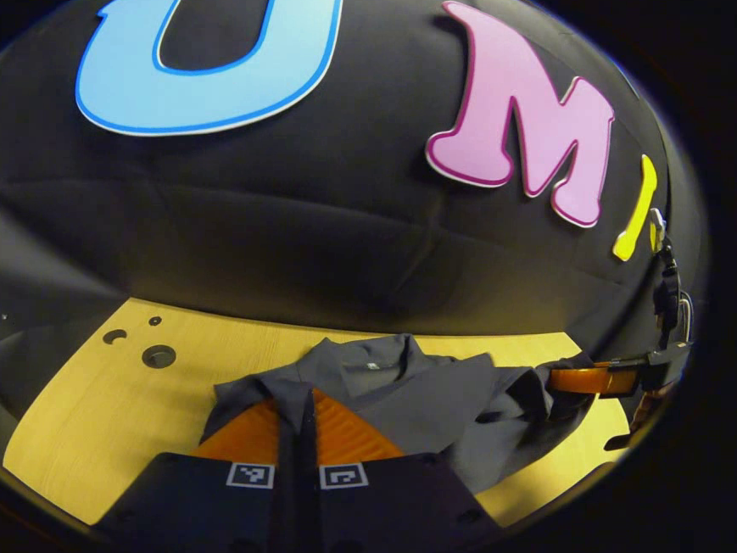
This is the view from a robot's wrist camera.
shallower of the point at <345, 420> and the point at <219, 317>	The point at <345, 420>.
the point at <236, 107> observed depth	18.4cm.
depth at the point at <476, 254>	35.5cm.
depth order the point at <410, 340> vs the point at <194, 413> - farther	The point at <410, 340>.
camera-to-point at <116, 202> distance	21.5cm.
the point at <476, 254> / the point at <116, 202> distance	48.1cm.
